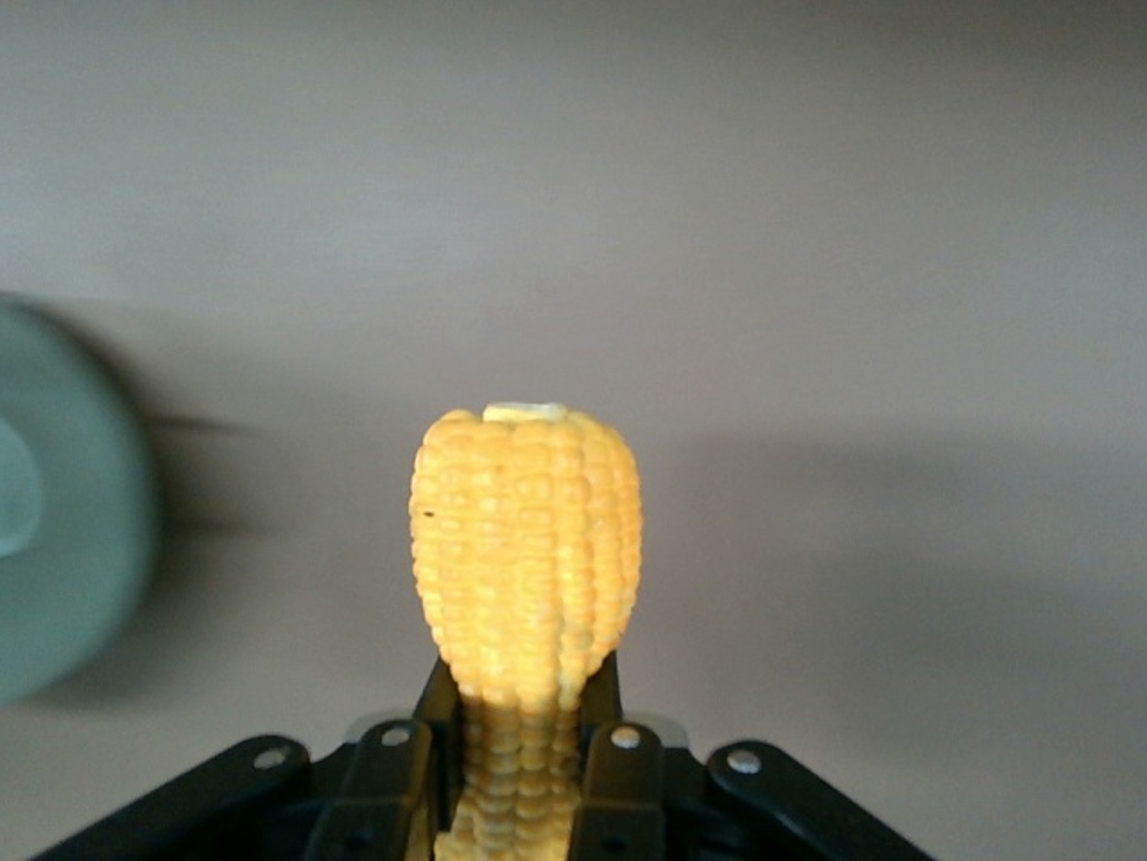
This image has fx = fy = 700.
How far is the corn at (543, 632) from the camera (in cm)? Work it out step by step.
Actual span ≈ 3.7 cm
Edges: (432, 632), (622, 632)
Apparent span = 622 - 432 = 190 px
Distance from the camera = focal length × actual span / apparent span = 700 × 3.7 / 190 = 13.6 cm
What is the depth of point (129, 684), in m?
0.47
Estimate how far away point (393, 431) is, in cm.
40.7
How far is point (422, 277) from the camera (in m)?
0.39
